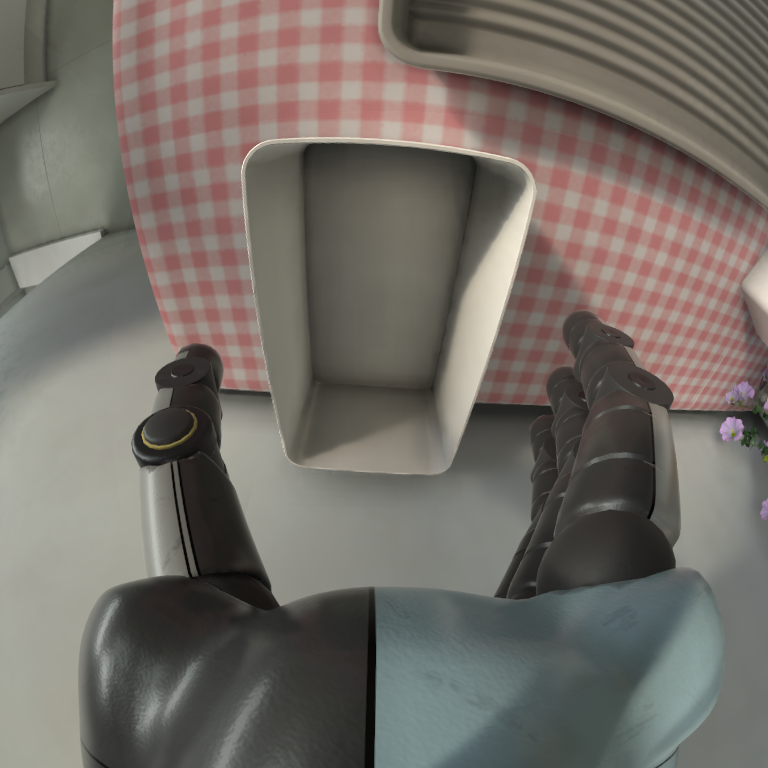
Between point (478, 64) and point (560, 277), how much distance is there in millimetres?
173

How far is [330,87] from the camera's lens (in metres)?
0.158

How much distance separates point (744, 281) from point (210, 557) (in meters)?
0.467

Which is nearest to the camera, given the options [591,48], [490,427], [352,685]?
[352,685]

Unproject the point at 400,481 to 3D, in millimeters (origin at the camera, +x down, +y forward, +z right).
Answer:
(86, 298, 14)

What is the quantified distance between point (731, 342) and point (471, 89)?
0.409 metres

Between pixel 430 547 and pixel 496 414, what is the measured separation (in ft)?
0.556

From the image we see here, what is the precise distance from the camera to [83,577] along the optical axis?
0.613 ft

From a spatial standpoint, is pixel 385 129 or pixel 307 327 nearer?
pixel 385 129

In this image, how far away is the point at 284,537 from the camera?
251 millimetres

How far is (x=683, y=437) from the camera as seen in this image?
34.4 cm

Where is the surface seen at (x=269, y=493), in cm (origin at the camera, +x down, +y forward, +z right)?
(9.4, 27.9, -9.9)

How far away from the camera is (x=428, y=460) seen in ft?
0.894

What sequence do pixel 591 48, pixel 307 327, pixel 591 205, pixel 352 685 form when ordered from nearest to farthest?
pixel 352 685
pixel 591 48
pixel 591 205
pixel 307 327

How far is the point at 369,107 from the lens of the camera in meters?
0.168

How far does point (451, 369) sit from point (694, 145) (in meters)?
0.261

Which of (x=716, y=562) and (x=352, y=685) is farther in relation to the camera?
(x=716, y=562)

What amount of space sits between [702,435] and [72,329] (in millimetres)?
1042

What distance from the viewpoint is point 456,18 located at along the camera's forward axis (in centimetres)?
12.0

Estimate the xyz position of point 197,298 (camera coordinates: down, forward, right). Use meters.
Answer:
(-0.073, 0.263, -0.160)

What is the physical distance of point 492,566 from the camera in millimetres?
240

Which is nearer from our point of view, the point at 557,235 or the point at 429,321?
the point at 557,235

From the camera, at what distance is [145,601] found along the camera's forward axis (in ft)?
0.107
